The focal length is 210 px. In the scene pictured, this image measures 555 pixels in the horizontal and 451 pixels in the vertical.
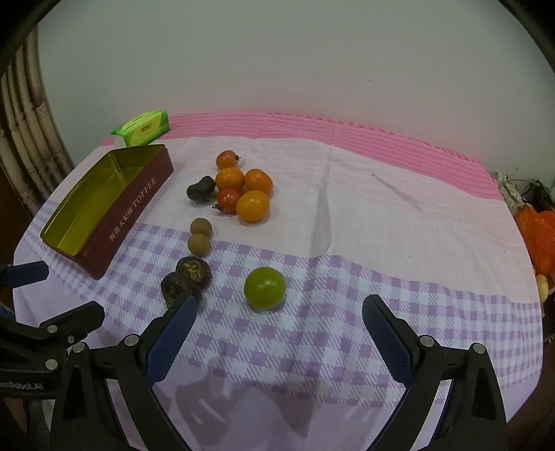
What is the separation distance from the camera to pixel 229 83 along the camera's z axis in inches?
17.09

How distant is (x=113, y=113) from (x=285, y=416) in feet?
3.124

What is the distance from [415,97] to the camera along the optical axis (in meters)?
0.344

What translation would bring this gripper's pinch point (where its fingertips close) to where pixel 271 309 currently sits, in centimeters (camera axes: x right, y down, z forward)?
(-0.7, 3.3, 6.2)

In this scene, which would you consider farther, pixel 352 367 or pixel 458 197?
pixel 458 197

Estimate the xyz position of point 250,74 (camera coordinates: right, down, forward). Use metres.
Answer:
(-0.063, -0.387, 0.407)

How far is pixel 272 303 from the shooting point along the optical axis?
0.575 ft

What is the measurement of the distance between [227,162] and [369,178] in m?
0.221

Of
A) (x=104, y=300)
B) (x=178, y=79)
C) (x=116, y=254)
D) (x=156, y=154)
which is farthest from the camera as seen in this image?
(x=178, y=79)

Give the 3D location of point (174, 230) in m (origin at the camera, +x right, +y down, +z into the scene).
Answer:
(-0.130, -0.006, 0.250)

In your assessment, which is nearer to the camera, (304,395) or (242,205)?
(304,395)

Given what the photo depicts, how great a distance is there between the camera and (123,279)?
20.5 cm

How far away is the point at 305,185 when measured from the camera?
0.979 ft

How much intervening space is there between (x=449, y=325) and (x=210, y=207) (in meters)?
0.332

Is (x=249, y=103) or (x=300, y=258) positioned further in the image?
(x=249, y=103)

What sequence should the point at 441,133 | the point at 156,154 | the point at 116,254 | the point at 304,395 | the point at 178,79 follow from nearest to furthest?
1. the point at 304,395
2. the point at 116,254
3. the point at 156,154
4. the point at 441,133
5. the point at 178,79

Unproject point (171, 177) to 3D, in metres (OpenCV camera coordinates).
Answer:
(-0.178, -0.097, 0.323)

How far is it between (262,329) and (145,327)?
0.121 metres

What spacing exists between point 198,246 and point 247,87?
1.435ft

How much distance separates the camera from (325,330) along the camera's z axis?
0.167m

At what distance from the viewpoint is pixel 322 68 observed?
14.35 inches

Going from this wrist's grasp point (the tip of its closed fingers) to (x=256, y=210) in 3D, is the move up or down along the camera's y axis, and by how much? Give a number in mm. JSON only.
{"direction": "up", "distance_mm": 65}

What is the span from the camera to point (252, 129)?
0.422m

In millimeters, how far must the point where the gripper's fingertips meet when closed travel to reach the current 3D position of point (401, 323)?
75

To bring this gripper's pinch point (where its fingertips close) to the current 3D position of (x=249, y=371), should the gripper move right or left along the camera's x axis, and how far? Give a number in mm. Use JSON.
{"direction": "left", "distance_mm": 25}

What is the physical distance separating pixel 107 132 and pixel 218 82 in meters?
0.572

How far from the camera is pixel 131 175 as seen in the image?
0.333 m
